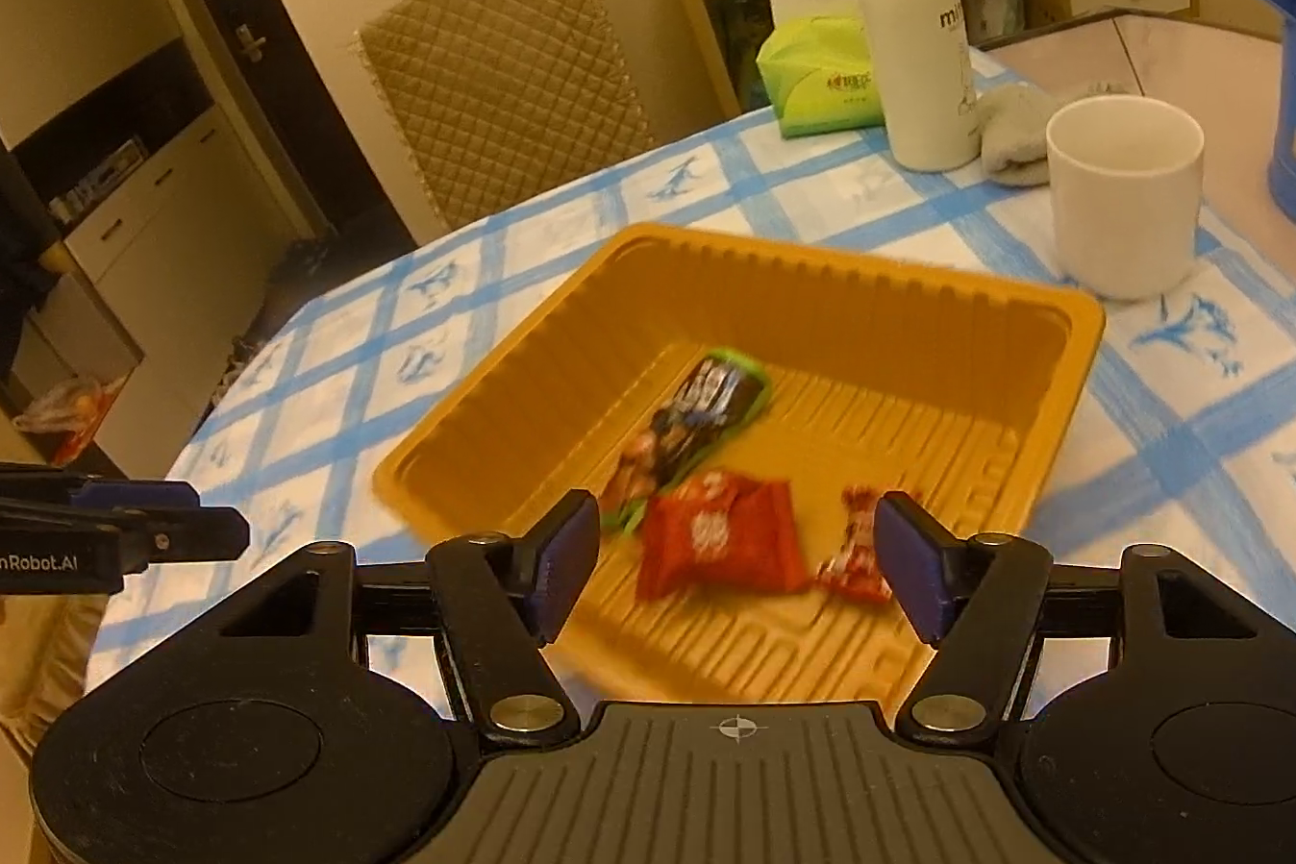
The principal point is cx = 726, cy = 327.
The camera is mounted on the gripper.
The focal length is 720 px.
Estimate where the dark red candy packet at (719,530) is relative to the camera in 3D, returning x, y, z in inches with axes x right, y up, z backward.
=> (-0.3, -3.1, -11.1)
